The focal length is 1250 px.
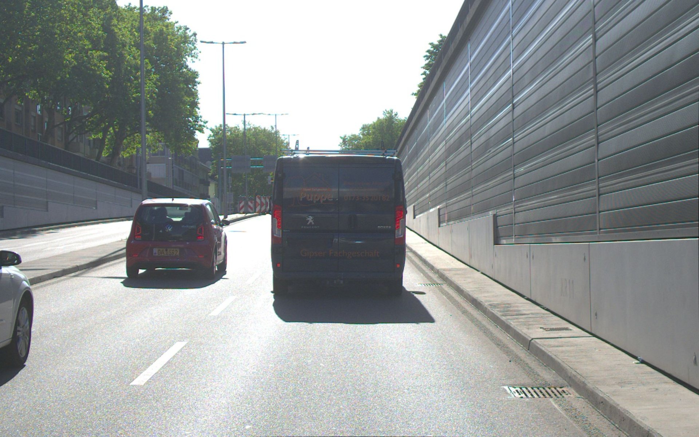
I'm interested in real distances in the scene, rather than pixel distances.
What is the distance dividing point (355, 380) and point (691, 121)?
3604mm

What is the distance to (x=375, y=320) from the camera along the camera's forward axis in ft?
52.1

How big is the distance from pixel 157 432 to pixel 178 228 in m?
14.0

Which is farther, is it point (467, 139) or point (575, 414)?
point (467, 139)

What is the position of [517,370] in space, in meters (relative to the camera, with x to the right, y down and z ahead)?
(1.53, 1.40, 11.18)

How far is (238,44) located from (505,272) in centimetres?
4391

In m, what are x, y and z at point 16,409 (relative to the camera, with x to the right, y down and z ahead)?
(-2.38, 1.40, 8.97)

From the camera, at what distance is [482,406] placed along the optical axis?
927 cm

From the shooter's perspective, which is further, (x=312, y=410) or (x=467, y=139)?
(x=467, y=139)

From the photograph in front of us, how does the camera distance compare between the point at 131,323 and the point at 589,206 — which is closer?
the point at 589,206

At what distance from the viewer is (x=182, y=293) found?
19596 millimetres

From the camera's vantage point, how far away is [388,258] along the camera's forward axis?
1814 centimetres

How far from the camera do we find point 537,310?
15.7 metres

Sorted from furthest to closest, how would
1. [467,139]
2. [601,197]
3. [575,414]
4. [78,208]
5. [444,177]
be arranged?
[78,208]
[444,177]
[467,139]
[601,197]
[575,414]

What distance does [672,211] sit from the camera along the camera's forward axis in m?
9.80

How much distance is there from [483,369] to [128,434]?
4.14 m

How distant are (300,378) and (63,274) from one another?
12344 mm

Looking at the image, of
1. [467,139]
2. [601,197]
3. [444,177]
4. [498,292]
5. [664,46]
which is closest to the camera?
[664,46]

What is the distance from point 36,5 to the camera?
202 feet

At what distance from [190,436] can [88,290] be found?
12.2 meters

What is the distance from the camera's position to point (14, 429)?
27.2 ft

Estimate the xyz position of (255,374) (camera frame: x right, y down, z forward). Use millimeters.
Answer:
(-807, 1399, 10962)

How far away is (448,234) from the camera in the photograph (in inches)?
1295
